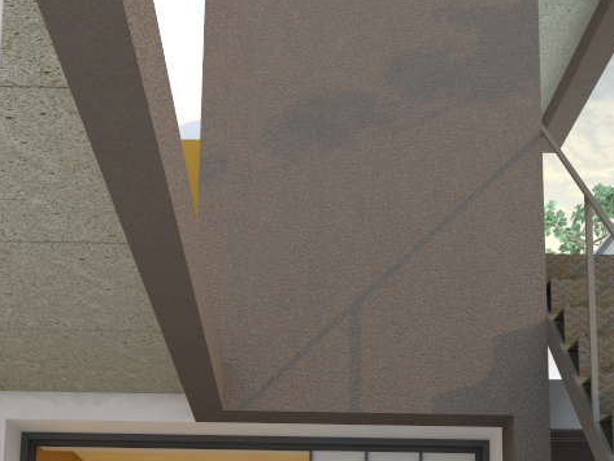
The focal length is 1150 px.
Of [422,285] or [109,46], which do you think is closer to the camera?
[109,46]

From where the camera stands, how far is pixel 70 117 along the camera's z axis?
2.91 m

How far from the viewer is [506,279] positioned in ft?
19.0

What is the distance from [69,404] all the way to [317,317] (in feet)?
4.48

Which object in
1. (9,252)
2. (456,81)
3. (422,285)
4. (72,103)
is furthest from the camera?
(456,81)

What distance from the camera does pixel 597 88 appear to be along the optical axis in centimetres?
1944

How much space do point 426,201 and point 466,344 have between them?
77cm

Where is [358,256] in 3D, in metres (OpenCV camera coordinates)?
(0.26, 0.13, 5.81)

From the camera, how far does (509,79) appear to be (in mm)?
6168

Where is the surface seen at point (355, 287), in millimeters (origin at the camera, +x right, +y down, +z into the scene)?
(239, 285, 5754)

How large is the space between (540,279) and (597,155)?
13782mm

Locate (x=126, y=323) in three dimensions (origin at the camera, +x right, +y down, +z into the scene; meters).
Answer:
(-0.73, 0.38, 4.64)

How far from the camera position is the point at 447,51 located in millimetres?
6216

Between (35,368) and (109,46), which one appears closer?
(109,46)

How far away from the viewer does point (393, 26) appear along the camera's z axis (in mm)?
6261

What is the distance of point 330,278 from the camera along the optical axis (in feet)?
18.9

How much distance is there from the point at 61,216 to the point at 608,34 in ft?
18.5

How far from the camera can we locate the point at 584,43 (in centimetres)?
853

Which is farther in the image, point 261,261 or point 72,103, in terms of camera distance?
point 261,261

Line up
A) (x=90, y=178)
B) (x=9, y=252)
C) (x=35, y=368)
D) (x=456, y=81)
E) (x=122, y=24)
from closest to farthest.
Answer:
(x=122, y=24) → (x=90, y=178) → (x=9, y=252) → (x=35, y=368) → (x=456, y=81)

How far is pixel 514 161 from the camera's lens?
6.01m

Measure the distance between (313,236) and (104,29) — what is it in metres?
3.65

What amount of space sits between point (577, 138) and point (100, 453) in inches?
520
